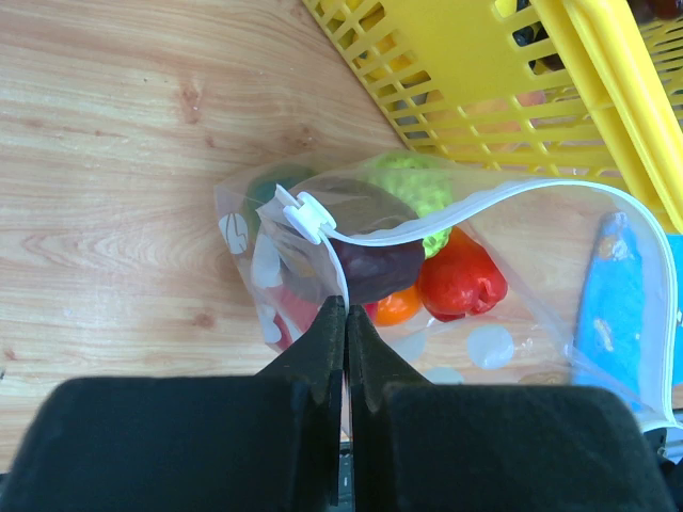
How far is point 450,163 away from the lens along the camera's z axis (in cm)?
31.2

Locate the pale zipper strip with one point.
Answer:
(512, 192)

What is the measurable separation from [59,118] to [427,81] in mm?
254

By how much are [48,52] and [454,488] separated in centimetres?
36.3

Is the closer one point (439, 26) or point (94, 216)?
point (439, 26)

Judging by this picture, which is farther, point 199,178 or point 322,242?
point 199,178

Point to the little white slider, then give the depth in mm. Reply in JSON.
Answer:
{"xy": [303, 217], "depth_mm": 135}

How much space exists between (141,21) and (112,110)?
2.65 inches

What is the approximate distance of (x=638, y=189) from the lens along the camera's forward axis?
0.18 meters

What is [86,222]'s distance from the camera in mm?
299

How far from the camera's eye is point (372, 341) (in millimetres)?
103

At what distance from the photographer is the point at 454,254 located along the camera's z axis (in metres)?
0.30

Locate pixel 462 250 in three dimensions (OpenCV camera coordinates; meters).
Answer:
(0.082, -0.007, 0.298)

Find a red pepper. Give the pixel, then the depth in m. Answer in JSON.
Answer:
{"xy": [459, 283], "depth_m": 0.291}

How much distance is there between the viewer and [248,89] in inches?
12.96

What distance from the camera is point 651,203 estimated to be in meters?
0.18

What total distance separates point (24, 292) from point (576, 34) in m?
0.36

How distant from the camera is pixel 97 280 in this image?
0.31 meters

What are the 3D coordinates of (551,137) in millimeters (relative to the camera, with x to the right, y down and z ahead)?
(107, -65, 217)
